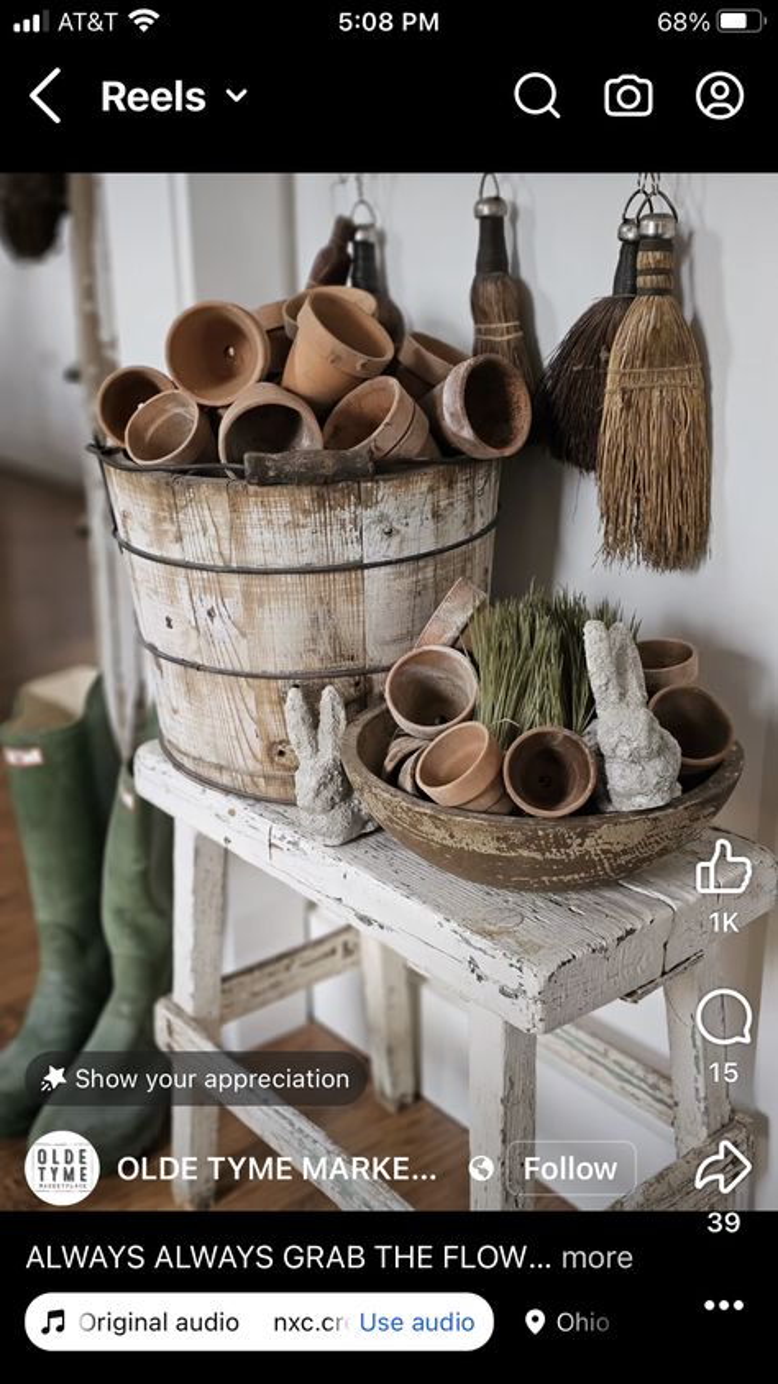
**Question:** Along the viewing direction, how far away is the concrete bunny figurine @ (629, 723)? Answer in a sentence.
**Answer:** The depth is 1.41 m.

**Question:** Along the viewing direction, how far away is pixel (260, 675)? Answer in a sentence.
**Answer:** The depth is 1.60 m.

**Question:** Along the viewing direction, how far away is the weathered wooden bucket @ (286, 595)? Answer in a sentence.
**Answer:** The depth is 1.56 m.

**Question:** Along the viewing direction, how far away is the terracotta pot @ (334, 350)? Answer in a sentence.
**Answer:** The depth is 1.60 m.

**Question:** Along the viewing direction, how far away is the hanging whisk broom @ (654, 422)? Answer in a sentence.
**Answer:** The depth is 1.57 m.

